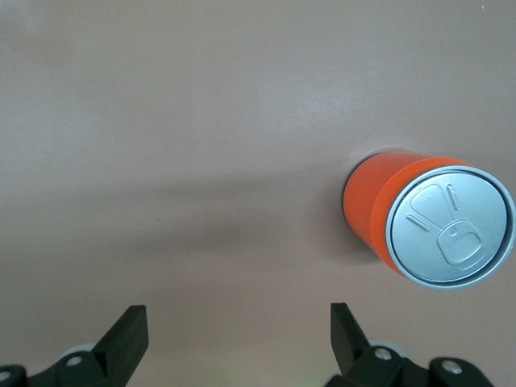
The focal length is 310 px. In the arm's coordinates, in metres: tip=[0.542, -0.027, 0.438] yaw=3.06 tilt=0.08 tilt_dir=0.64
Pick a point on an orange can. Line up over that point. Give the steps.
Orange can: pixel (434, 215)
Going straight down, the gripper lands at: (265, 187)
Offset right in the image: about 0.220 m
Offset up in the image: about -0.007 m
Image right, in the arm's axes = (cos(yaw), sin(yaw)) = (cos(3.06), sin(3.06)) = (-0.997, 0.082)
Image up, in the arm's axes = (-sin(yaw), cos(yaw)) = (-0.082, -0.997)
Move = offset right * image right + offset up * image up = 0.220 * (-0.997, 0.082) + (-0.007) * (-0.082, -0.997) = (-0.219, 0.025) m
New position = tip + move = (0.542, -0.027) + (-0.219, 0.025) = (0.323, -0.002) m
Length of the move = sqrt((-0.219)^2 + 0.025^2) = 0.220 m
Lined up to begin with (within 0.02 m)? 0.220 >= 0.02, so no
